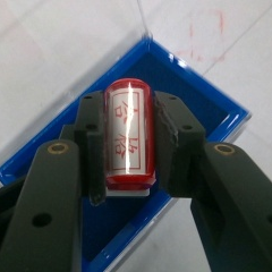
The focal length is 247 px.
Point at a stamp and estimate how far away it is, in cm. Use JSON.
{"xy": [129, 133], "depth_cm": 10.2}
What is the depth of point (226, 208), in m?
0.062
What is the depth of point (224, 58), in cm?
17.5
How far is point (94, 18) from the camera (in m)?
0.194
